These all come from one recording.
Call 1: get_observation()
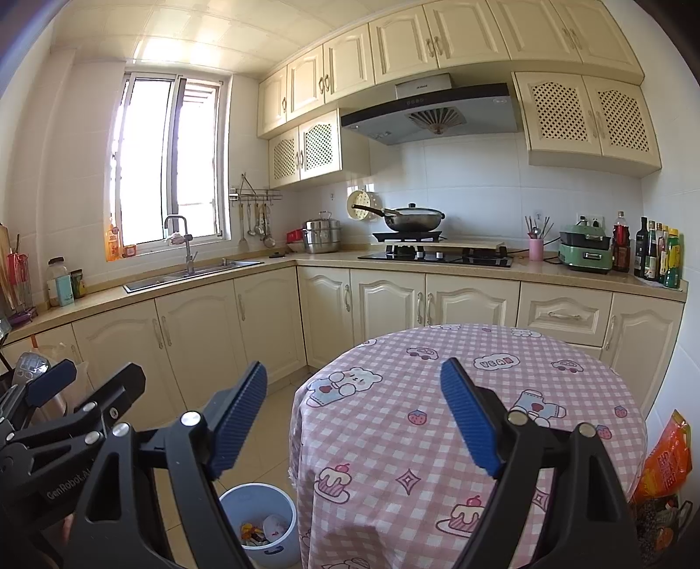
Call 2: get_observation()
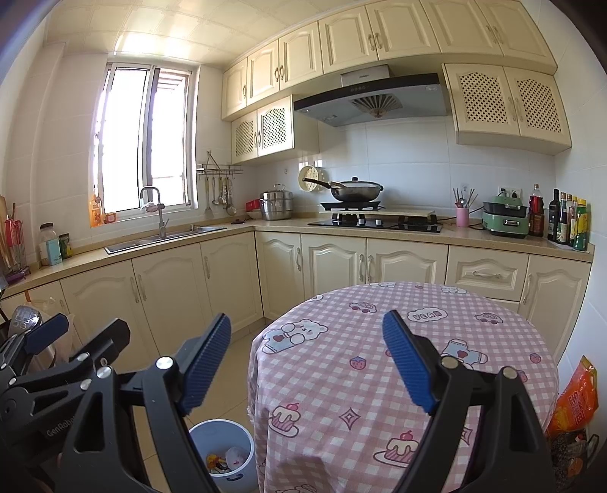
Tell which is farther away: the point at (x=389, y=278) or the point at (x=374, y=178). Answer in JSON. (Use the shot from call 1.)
{"value": "point at (x=374, y=178)"}

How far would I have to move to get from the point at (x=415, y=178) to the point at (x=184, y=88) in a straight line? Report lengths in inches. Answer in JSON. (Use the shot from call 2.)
{"value_in": 83.5}

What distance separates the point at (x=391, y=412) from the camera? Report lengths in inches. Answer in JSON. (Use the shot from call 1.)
{"value_in": 13.4}

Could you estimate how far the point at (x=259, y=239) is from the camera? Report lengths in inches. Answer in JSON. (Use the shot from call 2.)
{"value_in": 61.4}

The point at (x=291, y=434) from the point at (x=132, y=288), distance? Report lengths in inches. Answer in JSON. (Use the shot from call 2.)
{"value_in": 43.6}

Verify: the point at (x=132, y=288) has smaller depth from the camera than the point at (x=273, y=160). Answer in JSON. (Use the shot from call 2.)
{"value": true}

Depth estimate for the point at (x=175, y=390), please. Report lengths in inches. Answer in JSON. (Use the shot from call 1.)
{"value_in": 39.8}

